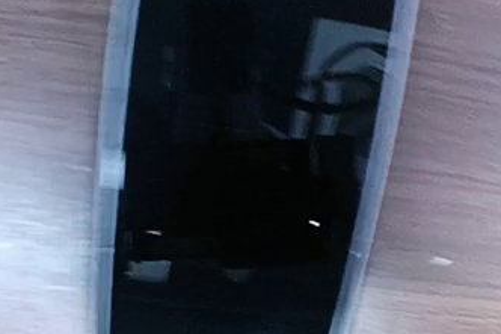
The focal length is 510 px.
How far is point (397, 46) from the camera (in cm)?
13.6
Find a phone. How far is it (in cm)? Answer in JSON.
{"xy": [261, 23], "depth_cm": 13.0}
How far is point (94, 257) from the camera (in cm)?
14.7
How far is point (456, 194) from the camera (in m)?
0.155
